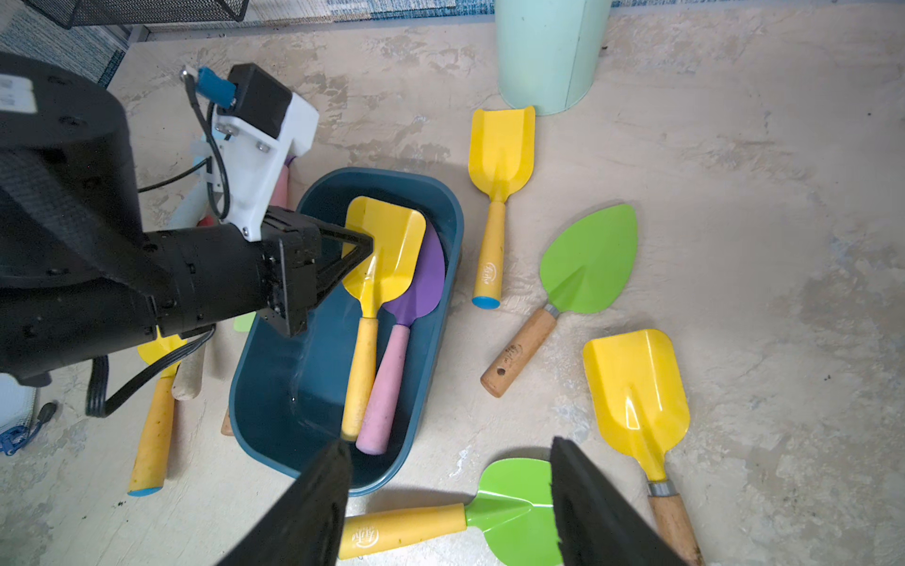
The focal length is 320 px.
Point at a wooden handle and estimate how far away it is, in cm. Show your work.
Position in the image: (516, 354)
Edge pixels: (488, 390), (549, 312)
Apparent size = √((549 - 488)² + (390 - 312)²) = 99 px
Actual size ≈ 8.4 cm
Distance from the camera = focal length · actual size / apparent size = 320 · 8.4 / 99 = 27.2 cm
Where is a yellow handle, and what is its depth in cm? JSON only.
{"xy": [391, 529], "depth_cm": 25.1}
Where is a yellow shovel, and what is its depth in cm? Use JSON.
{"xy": [501, 156], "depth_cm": 34.4}
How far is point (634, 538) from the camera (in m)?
0.060
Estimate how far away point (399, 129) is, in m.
0.398
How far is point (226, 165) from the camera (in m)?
0.194
